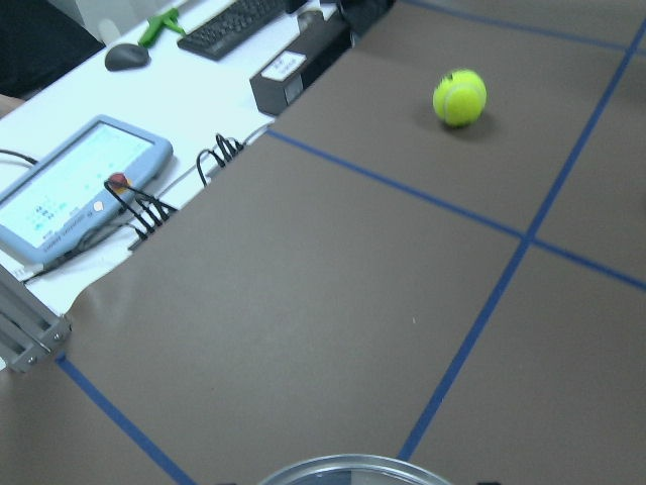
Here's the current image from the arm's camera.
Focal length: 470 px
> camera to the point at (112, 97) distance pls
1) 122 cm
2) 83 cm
2
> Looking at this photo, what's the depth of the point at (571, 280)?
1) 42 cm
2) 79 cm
1
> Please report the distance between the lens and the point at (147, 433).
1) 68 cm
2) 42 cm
2
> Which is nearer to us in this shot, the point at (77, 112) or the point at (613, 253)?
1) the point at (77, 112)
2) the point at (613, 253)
2
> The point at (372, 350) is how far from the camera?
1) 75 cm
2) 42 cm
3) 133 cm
2
